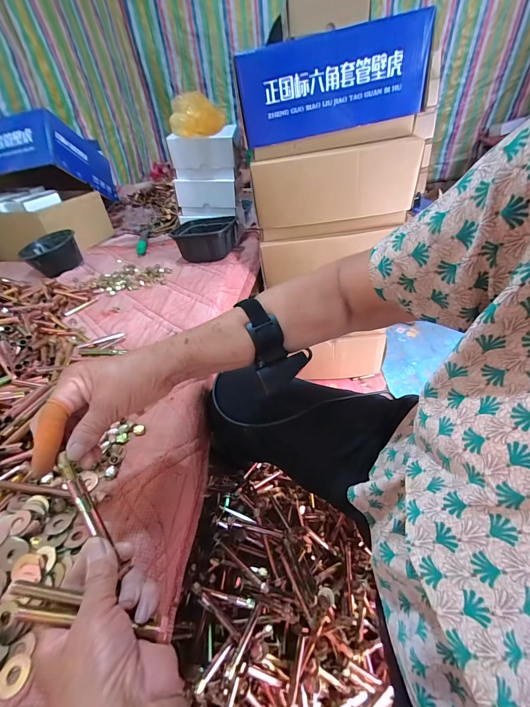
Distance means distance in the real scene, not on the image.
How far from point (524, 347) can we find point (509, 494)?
0.102 meters

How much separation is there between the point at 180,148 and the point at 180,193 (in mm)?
107

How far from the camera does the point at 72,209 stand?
94.0 centimetres

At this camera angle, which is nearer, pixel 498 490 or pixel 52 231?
pixel 498 490

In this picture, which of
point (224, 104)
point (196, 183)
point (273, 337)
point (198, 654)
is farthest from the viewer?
point (224, 104)

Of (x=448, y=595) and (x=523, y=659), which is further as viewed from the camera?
(x=448, y=595)

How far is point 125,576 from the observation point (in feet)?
0.773

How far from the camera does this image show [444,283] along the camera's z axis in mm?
245

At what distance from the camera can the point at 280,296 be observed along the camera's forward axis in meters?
0.341

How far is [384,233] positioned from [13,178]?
112.1cm

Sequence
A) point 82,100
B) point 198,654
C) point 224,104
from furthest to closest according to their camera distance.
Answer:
point 224,104
point 82,100
point 198,654

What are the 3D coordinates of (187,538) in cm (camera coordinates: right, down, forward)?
(-10.3, 24.5, 39.0)

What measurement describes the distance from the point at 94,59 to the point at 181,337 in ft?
6.929

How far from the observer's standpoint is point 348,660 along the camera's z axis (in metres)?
0.466

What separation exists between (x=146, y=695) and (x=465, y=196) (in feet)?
1.279

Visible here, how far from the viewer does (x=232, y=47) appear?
192.3 centimetres

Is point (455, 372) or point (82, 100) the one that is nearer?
point (455, 372)

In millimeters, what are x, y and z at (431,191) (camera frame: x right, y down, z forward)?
(1235, -1203, 2199)

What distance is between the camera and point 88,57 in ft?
4.924

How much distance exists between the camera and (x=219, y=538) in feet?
1.542

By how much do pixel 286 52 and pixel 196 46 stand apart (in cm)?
182.8

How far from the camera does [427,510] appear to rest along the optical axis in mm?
243

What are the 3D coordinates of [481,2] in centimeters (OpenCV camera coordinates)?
(122.8, -199.3, 167.7)
